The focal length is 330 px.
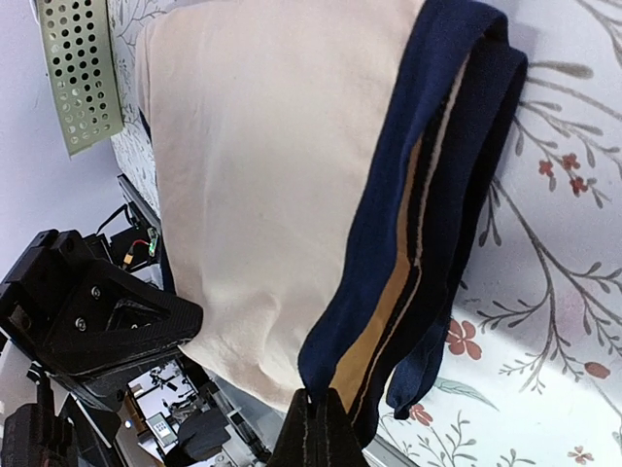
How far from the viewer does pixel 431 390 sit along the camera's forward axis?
123mm

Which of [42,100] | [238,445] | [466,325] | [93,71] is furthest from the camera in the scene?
[238,445]

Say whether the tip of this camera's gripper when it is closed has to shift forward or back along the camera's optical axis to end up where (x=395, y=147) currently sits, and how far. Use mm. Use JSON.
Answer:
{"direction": "back", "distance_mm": 18}

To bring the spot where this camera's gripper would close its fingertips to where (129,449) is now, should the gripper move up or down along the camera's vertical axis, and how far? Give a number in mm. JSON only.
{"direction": "down", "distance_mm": 2760}

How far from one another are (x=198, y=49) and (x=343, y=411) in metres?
0.154

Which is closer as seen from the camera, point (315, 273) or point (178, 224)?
point (315, 273)

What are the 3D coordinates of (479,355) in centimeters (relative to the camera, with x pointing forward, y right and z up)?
(9.7, 5.6, -4.2)

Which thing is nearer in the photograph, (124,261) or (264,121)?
(264,121)

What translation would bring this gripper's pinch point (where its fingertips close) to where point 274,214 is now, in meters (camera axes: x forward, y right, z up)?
(0.029, -0.016, 0.059)

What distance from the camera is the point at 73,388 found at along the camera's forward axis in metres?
0.139

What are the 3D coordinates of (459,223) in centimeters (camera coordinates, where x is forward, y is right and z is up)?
(7.7, 3.6, 0.2)

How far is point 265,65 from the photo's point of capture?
4.22 inches

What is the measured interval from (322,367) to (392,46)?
0.086 metres

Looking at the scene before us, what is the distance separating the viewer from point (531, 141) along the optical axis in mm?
61

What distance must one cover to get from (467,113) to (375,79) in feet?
0.090

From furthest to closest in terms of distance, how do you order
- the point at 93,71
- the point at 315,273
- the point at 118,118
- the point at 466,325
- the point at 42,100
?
the point at 42,100 > the point at 118,118 > the point at 93,71 > the point at 315,273 > the point at 466,325

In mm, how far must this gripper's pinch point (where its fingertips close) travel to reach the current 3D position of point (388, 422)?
99

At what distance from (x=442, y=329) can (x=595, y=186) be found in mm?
67

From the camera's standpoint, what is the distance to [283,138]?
4.36 inches

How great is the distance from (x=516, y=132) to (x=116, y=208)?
2.528 ft

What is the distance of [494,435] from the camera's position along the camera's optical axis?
0.339 feet

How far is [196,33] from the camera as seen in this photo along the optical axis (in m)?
0.131

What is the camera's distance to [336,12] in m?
0.082

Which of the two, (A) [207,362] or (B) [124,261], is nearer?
(A) [207,362]

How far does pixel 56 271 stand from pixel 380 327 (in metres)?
0.161

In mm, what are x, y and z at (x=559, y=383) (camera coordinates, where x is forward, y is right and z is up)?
(74, 75, -46)

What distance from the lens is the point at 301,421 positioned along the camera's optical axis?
0.073 metres
